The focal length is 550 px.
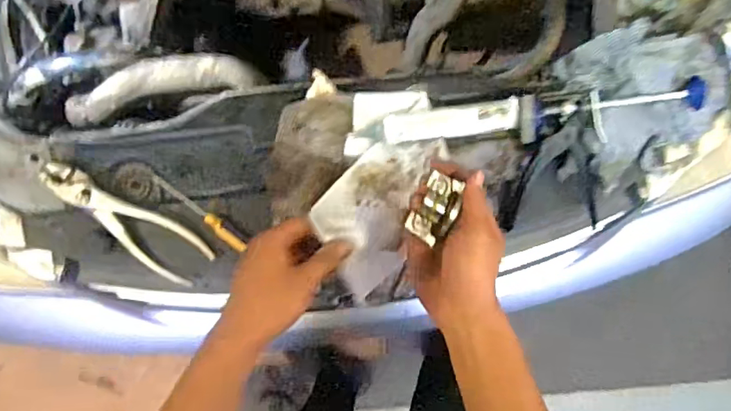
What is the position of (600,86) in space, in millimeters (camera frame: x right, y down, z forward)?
(271, -135, 622)

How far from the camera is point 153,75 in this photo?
2.345 feet

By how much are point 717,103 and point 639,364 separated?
1430mm

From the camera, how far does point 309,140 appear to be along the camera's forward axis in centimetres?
62.0

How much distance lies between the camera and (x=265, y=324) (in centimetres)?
50.4

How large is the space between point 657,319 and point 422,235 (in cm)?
156.6

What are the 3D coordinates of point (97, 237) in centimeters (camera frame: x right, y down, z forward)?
(-30.7, 4.0, 67.2)

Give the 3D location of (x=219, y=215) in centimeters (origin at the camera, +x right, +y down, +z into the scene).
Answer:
(-16.5, 1.4, 65.7)

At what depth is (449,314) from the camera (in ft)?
1.568

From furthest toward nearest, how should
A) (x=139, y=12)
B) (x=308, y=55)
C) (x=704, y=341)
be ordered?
(x=704, y=341), (x=308, y=55), (x=139, y=12)

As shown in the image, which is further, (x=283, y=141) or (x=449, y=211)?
(x=283, y=141)

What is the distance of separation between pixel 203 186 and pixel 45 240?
190 mm

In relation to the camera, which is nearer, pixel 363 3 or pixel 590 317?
pixel 363 3

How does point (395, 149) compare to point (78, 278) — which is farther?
point (78, 278)

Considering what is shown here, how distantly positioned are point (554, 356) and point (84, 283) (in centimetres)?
167.4

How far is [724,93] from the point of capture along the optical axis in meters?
0.619

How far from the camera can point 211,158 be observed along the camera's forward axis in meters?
0.647

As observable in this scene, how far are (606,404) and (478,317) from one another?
1.680m

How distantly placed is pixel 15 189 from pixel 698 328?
5.851 feet

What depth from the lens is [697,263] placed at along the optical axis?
1.607 meters

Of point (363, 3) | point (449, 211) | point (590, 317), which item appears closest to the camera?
point (449, 211)

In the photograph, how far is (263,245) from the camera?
514 millimetres

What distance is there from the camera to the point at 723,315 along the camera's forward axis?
1.564 metres
